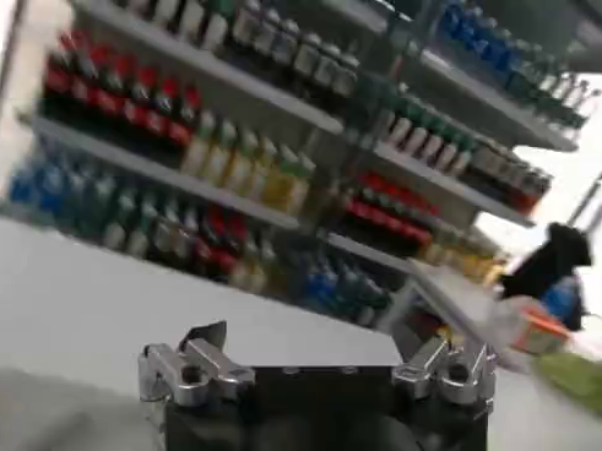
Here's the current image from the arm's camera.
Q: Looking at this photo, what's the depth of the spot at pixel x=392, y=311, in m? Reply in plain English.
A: Relative to the camera, the spot at pixel x=392, y=311 sits at a depth of 1.44 meters.
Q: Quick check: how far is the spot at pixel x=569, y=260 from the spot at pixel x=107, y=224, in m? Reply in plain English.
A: In the real scene, the spot at pixel x=569, y=260 and the spot at pixel x=107, y=224 are separated by 1.56 meters, point to point.
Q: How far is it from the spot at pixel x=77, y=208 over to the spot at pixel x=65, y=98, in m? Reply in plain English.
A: The spot at pixel x=77, y=208 and the spot at pixel x=65, y=98 sit about 0.32 meters from each other.
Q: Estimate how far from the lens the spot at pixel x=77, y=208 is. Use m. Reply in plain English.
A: In camera coordinates, the spot at pixel x=77, y=208 has a depth of 1.20 meters.
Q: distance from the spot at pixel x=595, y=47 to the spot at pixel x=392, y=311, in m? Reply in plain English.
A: distance from the spot at pixel x=595, y=47 to the spot at pixel x=392, y=311 is roughly 1.39 meters
